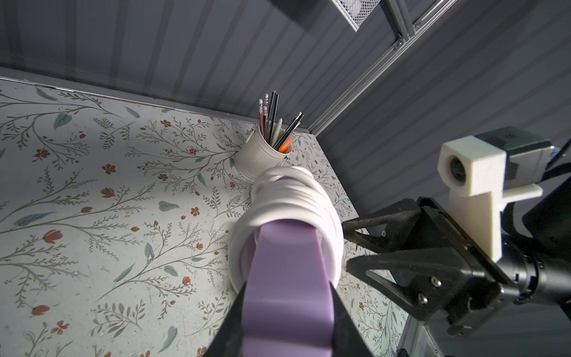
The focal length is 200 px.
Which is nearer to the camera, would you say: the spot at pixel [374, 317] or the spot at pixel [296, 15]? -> The spot at pixel [296, 15]
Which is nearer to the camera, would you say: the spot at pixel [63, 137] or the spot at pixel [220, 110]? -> The spot at pixel [63, 137]
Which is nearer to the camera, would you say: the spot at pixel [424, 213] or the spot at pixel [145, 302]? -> The spot at pixel [424, 213]
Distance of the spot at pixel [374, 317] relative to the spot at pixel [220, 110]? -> Roughly 27.2 in
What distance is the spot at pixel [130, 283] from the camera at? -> Roughly 10.4 in
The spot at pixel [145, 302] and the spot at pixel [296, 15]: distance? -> Roughly 22.3 in
